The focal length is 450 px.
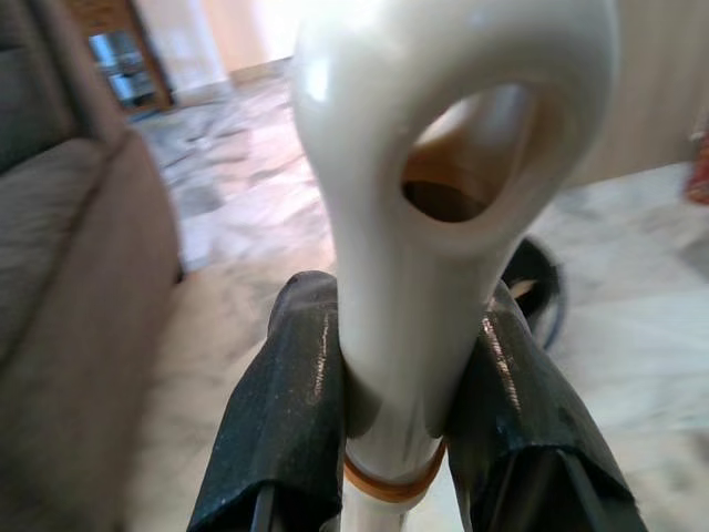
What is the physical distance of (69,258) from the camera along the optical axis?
824 mm

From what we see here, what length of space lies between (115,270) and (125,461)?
359mm

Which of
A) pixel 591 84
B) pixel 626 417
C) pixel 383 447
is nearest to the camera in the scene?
pixel 591 84

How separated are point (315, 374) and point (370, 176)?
1.13 inches

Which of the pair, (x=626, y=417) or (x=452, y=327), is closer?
(x=452, y=327)

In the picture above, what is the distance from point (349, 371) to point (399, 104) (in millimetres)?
39

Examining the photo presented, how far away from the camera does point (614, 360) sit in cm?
89.8

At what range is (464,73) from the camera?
5.5cm

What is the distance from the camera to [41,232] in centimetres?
80.8

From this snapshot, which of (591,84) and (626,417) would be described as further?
(626,417)

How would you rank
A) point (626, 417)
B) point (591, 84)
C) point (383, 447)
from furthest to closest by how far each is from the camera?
1. point (626, 417)
2. point (383, 447)
3. point (591, 84)

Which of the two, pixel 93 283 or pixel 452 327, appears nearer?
pixel 452 327

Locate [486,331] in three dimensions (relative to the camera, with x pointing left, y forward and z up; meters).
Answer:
(-0.020, 0.071, -0.011)

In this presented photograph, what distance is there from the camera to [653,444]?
79.5 cm

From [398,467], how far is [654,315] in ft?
3.538

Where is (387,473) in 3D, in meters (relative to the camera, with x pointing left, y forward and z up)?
(-0.006, 0.087, -0.041)

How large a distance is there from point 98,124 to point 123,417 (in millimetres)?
626

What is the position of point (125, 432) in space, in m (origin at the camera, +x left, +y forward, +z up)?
(0.429, 0.833, -0.312)

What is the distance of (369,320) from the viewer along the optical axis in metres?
0.061

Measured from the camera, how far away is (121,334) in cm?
87.0

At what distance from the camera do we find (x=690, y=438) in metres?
0.793

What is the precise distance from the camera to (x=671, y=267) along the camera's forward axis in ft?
3.467

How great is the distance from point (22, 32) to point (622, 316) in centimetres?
132.9
